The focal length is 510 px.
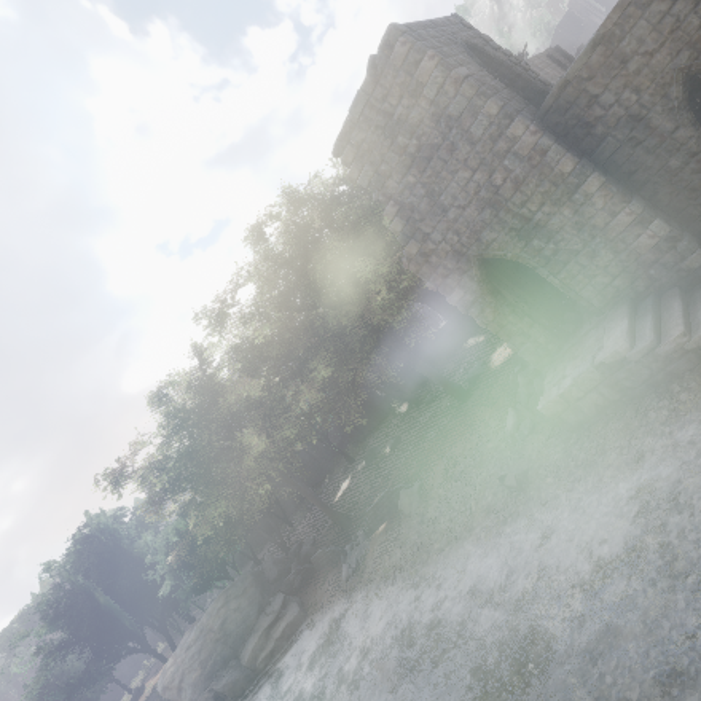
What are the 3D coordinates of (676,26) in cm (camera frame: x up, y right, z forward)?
(768, 772, 1077)

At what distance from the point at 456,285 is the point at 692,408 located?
297 inches

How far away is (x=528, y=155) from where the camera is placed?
42.6 ft

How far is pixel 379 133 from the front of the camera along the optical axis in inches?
574

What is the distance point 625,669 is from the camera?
9644 millimetres

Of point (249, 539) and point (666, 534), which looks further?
point (249, 539)

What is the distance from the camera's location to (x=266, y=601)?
30052mm

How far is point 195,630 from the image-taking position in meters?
30.0

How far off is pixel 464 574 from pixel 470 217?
35.4ft

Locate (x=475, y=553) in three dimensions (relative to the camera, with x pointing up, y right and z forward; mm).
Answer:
(-6044, 3867, 15936)

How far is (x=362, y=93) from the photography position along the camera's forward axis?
46.3ft

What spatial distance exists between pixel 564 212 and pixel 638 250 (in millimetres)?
2182

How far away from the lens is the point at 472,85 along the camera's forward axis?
1255 cm

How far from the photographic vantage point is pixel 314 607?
1014 inches

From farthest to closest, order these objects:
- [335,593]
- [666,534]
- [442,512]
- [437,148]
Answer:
1. [335,593]
2. [442,512]
3. [437,148]
4. [666,534]

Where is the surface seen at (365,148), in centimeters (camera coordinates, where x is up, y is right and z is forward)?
(624, 51, 1508)

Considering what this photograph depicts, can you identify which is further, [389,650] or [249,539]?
[249,539]

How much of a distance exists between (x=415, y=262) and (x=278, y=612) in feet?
64.7

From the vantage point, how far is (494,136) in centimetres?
1310

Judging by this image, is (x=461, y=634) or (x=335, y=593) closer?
(x=461, y=634)

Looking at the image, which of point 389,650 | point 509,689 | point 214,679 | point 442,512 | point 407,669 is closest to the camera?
point 509,689

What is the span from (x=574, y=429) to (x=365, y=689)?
35.8 feet

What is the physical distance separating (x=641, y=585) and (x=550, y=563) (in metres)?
2.83
